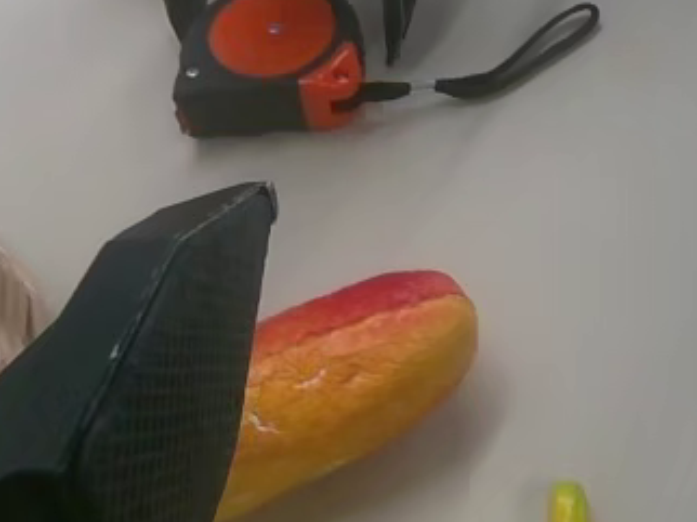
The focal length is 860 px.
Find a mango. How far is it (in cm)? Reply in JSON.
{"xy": [362, 360], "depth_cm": 20.6}
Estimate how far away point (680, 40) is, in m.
0.319
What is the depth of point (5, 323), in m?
0.228
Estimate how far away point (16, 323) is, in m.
0.234
